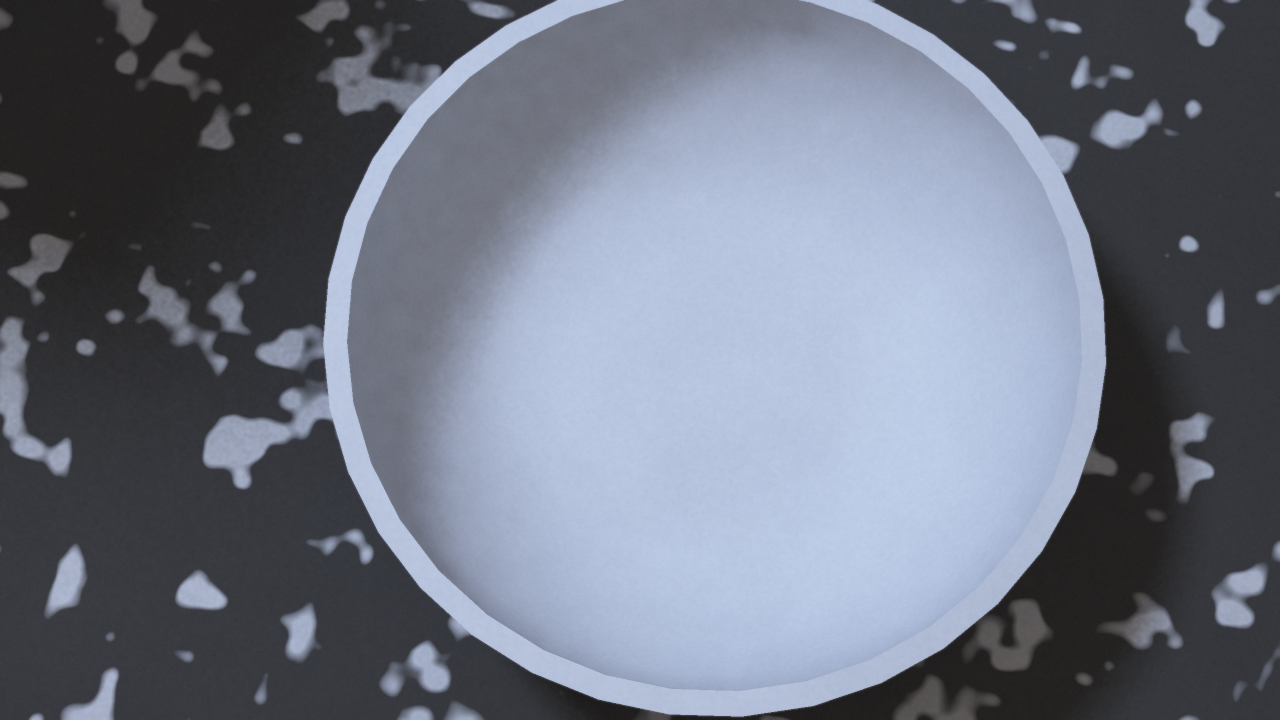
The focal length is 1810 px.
Question: Is the bowl near x=714, y=348 more distant from the camera than 50 centimetres? Answer yes or no.
Answer: no

Question: Is the spot at pixel x=497, y=62 more distant from the camera than 10 centimetres? Answer yes or no.
Answer: yes

Question: Is the spot at pixel x=1056, y=102 more distant from the camera than 20 centimetres? Answer yes or no.
Answer: yes

Question: Is the spot at pixel x=590, y=533 more distant from the camera than 11 centimetres? Answer yes or no.
Answer: yes

Question: Is the spot at pixel x=574, y=486 more distant from the camera than 50 centimetres? Answer yes or no.
Answer: no

Question: Is the spot at pixel x=919, y=591 more distant from the camera than 49 centimetres? Answer yes or no.
Answer: no

